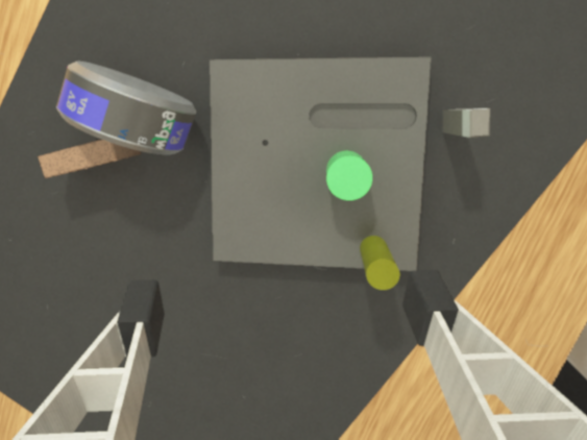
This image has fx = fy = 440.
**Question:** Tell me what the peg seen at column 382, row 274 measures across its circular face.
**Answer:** 1.9 centimetres

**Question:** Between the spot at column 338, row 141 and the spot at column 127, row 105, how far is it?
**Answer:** 14.0 centimetres

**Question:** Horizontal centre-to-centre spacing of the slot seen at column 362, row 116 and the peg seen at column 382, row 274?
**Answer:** 9.4 centimetres

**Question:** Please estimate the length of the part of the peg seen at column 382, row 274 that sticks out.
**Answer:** 5.1 centimetres

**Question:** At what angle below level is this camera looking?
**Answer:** 76 degrees

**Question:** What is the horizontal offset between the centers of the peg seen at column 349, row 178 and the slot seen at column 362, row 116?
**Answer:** 3.9 centimetres

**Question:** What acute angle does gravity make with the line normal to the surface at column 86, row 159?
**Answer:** 0 degrees

